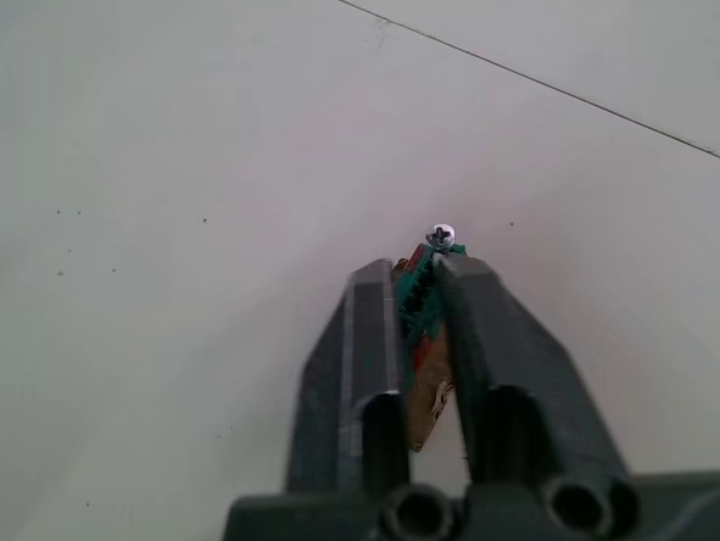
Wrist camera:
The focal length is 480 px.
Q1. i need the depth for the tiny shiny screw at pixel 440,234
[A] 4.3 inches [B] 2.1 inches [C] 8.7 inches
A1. A

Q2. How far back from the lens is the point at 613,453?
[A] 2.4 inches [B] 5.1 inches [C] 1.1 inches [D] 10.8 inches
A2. A

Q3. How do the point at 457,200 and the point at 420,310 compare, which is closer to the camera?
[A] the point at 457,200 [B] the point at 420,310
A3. B

